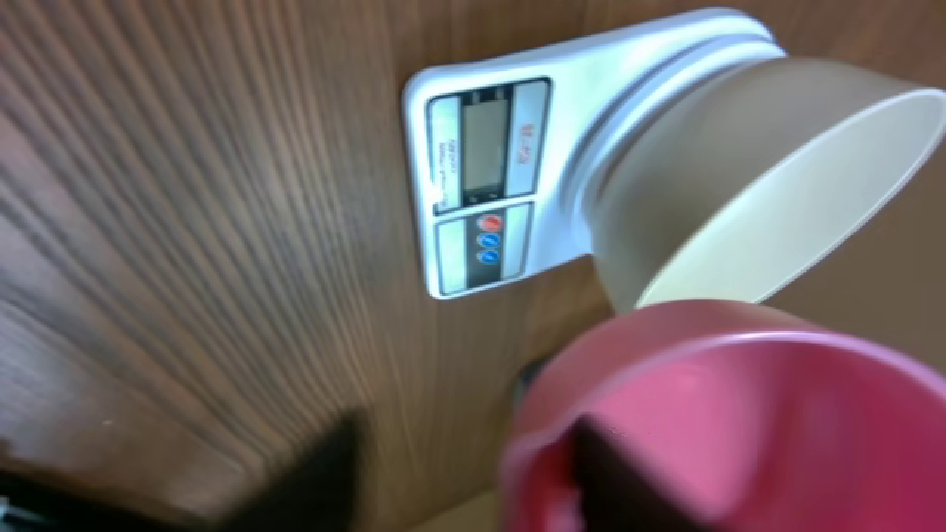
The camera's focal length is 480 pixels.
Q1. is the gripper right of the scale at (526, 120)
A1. Nope

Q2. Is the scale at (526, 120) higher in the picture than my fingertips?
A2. Yep.

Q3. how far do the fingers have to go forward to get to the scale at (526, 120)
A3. 15.0 cm forward.

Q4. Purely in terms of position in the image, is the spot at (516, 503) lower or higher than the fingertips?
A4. Lower.

